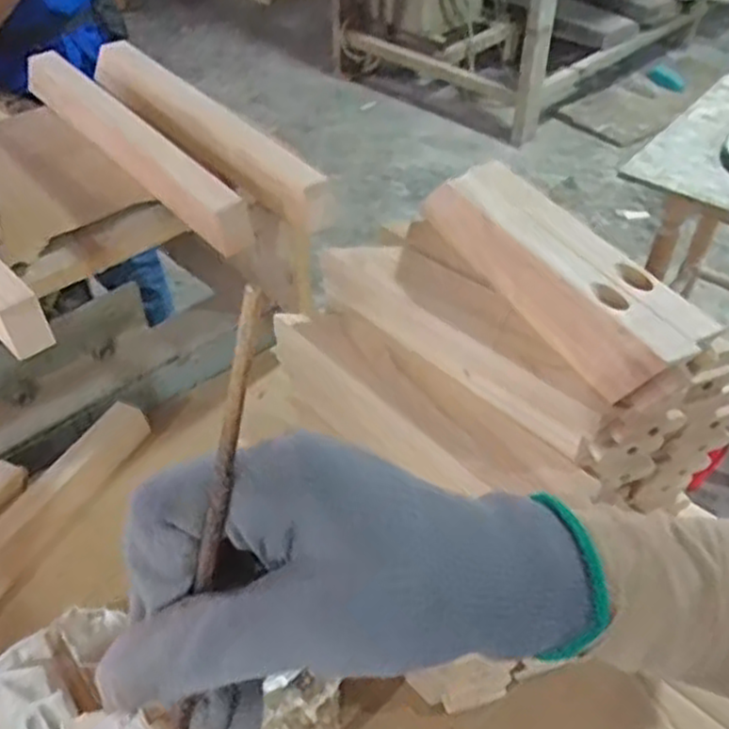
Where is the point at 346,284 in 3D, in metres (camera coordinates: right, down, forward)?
(-0.016, -0.070, 0.660)

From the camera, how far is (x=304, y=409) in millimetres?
712

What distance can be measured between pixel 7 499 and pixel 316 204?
42.3 cm

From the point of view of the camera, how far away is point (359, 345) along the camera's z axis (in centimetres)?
64.2

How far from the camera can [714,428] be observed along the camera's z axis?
0.566 m

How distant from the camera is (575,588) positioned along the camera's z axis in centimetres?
20.9

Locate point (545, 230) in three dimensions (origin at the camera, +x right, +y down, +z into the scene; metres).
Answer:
(0.136, -0.101, 0.566)

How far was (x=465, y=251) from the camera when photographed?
0.630m

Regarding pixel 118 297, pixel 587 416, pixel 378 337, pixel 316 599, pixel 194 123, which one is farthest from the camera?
pixel 118 297

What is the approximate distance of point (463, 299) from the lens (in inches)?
23.25

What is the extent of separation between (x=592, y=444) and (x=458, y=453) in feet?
0.315

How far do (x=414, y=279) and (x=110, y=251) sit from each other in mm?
314

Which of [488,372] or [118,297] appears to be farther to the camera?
[118,297]

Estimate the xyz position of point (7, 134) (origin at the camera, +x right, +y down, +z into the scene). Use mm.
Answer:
(-407, -262, 858)

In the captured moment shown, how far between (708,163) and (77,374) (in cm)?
127.3

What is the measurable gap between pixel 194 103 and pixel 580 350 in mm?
503

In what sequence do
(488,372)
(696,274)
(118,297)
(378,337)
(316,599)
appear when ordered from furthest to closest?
1. (696,274)
2. (118,297)
3. (378,337)
4. (488,372)
5. (316,599)

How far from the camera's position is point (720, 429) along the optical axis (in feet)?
1.865

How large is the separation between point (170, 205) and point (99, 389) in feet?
0.822

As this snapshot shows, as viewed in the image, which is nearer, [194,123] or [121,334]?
[194,123]

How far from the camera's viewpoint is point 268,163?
2.306 feet

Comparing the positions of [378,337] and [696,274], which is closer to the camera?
[378,337]

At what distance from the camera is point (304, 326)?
65.9 cm
